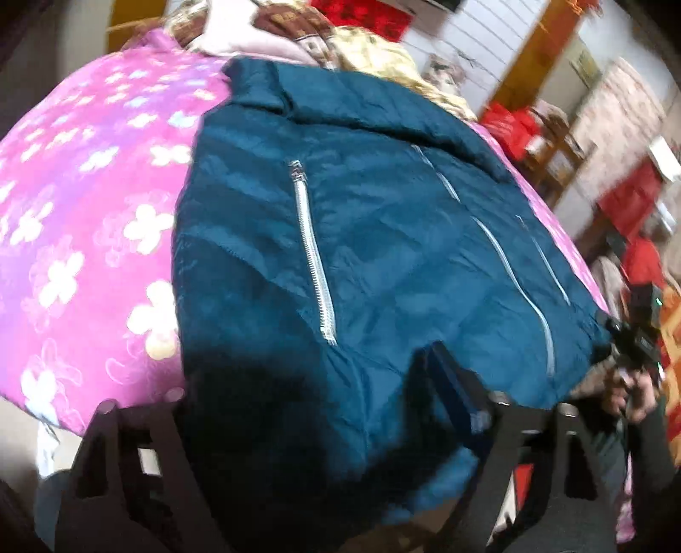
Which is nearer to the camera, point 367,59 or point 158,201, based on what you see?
point 158,201

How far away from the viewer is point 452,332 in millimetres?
155

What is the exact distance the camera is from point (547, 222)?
0.555 m

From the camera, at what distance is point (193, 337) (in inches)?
3.91

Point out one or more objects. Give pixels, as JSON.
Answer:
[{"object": "bed", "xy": [85, 221]}]

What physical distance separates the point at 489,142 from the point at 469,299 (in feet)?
3.186

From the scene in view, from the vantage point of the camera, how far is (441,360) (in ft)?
0.319

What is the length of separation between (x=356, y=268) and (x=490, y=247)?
5.97 inches

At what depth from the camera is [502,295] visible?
185mm

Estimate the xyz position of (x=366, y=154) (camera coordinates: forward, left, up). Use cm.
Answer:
(25.0, -3.1, 12.9)

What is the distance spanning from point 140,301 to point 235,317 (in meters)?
0.068

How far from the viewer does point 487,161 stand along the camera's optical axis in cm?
39.8

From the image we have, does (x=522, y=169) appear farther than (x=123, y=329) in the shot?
Yes

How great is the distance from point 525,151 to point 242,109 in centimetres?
154.2

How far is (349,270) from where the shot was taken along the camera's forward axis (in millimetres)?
159

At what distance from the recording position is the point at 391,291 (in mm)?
160

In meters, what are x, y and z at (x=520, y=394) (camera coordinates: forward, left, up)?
(0.142, -0.133, -0.084)

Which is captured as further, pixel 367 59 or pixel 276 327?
pixel 367 59
